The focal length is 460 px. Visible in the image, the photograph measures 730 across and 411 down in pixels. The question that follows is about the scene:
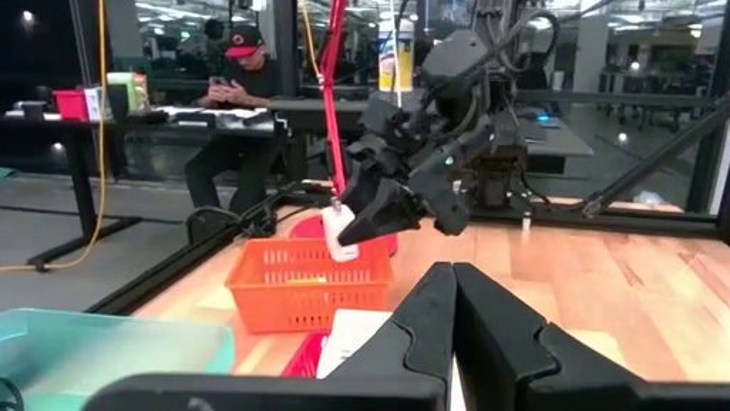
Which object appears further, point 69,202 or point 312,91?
point 69,202

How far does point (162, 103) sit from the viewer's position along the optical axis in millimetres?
2516

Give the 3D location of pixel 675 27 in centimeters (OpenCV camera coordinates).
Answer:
(197.9, -113.7, 275.3)

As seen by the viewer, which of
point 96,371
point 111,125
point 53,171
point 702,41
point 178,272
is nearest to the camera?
point 96,371

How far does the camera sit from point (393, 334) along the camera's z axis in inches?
2.67

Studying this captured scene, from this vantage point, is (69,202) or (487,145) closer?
(487,145)

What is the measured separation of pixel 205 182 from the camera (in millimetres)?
2678

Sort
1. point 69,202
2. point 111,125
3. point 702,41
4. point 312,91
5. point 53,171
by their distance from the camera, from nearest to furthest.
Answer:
point 312,91 → point 111,125 → point 702,41 → point 69,202 → point 53,171

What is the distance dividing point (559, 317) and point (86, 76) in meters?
3.999

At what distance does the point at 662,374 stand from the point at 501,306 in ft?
1.327

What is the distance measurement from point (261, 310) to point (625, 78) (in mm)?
3189

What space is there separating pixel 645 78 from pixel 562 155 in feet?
7.809

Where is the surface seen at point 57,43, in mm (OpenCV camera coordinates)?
(-2341, -1244, 3686)

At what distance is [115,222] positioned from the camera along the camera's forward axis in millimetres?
3209

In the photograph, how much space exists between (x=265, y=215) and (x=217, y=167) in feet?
6.759

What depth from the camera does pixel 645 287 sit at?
530 mm

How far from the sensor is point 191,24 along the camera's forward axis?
3.436m

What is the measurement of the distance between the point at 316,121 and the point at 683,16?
282.7 centimetres

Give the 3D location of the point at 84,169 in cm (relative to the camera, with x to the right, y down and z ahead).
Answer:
(-161.3, -20.7, 278.5)

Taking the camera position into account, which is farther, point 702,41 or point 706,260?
point 702,41

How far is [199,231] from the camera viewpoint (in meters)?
0.697

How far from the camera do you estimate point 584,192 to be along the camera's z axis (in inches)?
33.20

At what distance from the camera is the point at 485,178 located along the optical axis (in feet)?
2.399
